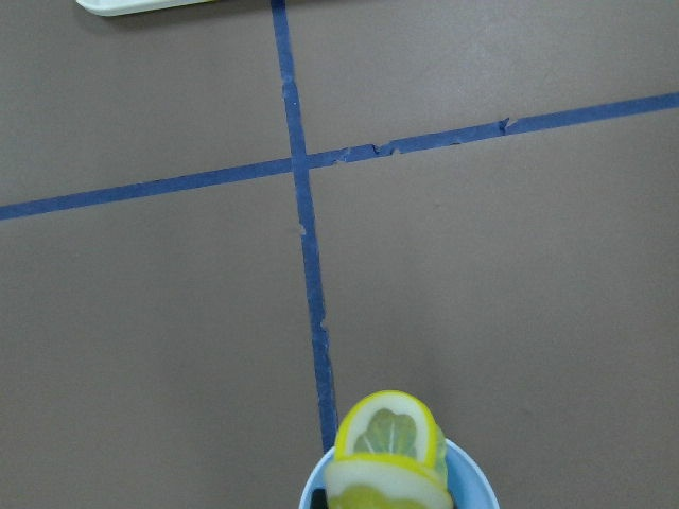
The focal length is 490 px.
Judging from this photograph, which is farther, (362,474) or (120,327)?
(120,327)

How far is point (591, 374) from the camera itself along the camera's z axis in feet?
0.882

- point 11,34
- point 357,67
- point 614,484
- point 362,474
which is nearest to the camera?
point 362,474

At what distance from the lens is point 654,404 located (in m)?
0.262

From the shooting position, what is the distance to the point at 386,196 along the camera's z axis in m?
0.303

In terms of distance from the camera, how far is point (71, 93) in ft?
1.127

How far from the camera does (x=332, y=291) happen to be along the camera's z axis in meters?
0.294

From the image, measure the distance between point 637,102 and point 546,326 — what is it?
0.150 meters

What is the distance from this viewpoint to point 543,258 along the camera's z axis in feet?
0.934

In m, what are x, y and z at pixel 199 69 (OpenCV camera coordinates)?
(-0.097, -0.126, 0.337)

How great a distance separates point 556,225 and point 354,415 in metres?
0.186

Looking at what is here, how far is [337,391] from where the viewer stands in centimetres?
28.1

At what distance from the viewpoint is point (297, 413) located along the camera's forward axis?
0.919 feet

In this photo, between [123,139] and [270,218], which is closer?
[270,218]

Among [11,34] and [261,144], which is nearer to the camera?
[261,144]

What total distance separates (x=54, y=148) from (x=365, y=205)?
0.218 metres

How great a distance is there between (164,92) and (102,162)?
0.063 metres

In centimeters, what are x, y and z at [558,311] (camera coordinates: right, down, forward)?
(12.3, 3.3, 27.8)

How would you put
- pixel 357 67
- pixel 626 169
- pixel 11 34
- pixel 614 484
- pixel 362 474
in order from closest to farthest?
pixel 362 474, pixel 614 484, pixel 626 169, pixel 357 67, pixel 11 34

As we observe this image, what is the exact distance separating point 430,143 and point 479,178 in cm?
3.7

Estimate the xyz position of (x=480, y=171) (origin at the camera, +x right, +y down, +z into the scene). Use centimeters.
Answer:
(8.5, -5.0, 30.0)

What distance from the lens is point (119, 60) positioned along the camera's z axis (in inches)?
13.59

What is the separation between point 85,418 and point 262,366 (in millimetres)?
111
